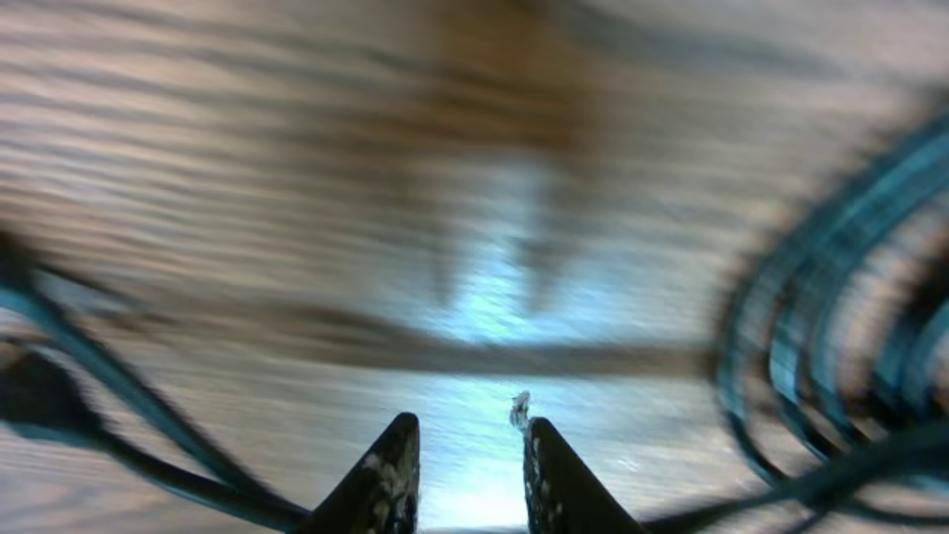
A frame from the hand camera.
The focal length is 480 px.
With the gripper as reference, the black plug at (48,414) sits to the left.
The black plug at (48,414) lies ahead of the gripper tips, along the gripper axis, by 2 cm.
